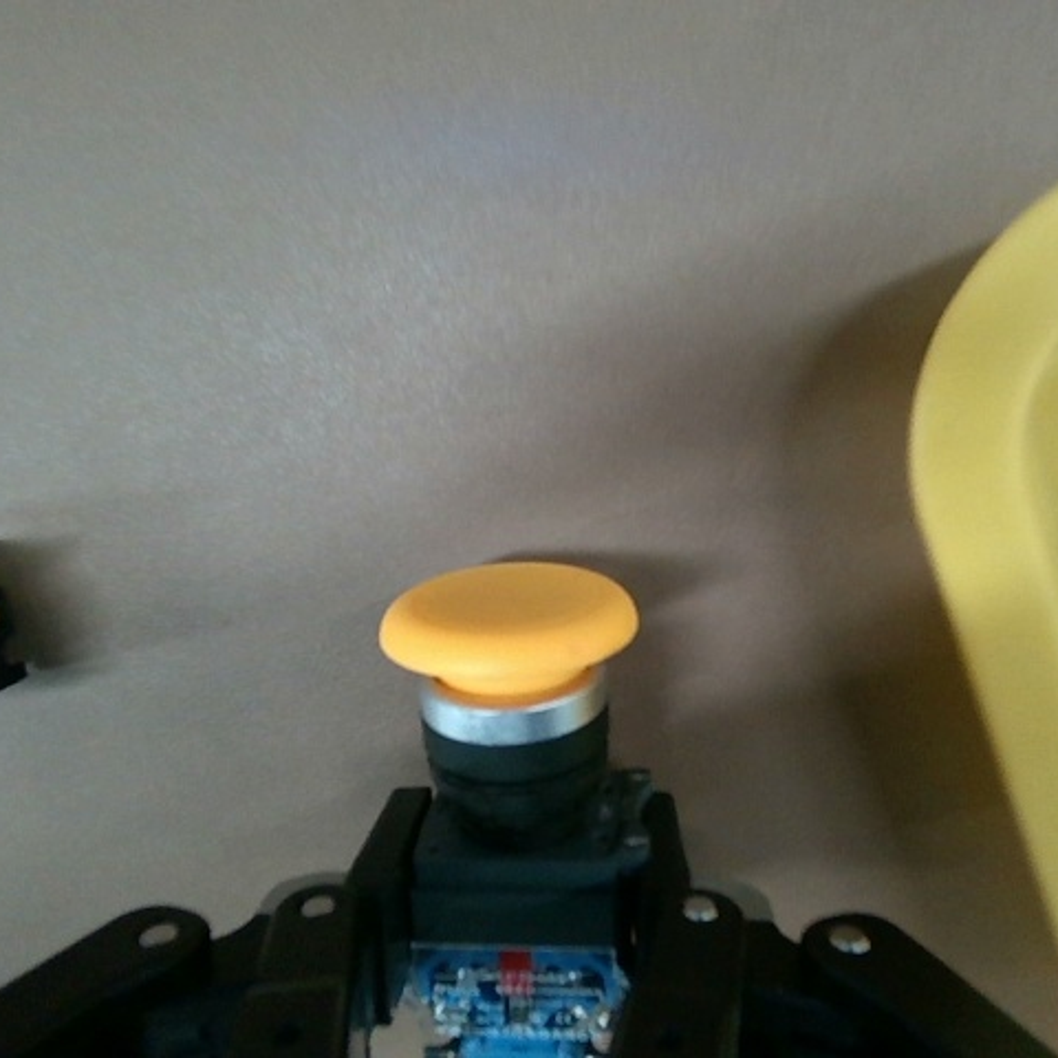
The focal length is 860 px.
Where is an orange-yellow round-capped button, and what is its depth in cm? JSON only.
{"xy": [508, 633], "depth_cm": 12.5}
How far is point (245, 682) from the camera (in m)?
0.173
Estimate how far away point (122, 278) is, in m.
0.158
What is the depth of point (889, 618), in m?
0.152
